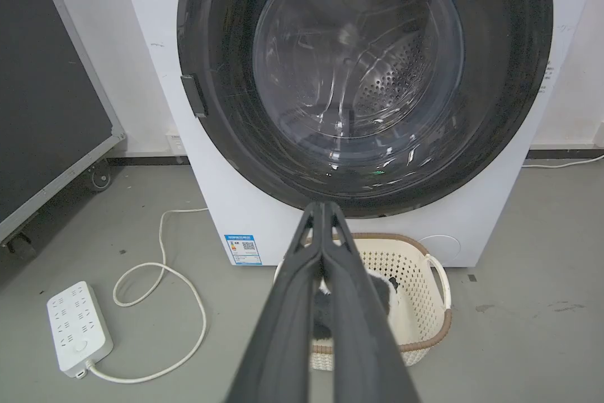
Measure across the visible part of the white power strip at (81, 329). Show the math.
Real span: about 11.1 cm
Opposite edges: (53, 340), (103, 321)
Span in the image = sqrt((103 - 53)^2 + (340 - 321)^2) = 53 px
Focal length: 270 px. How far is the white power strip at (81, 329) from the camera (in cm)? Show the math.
Distance = focal length * real span / span in the image = 270 * 11.1 / 53 = 56.5 cm
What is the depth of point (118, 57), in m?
0.93
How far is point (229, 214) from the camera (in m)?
0.58
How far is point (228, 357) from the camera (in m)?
0.55
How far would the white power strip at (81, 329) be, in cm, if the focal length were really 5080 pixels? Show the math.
Distance = focal length * real span / span in the image = 5080 * 11.1 / 53 = 1063.9 cm
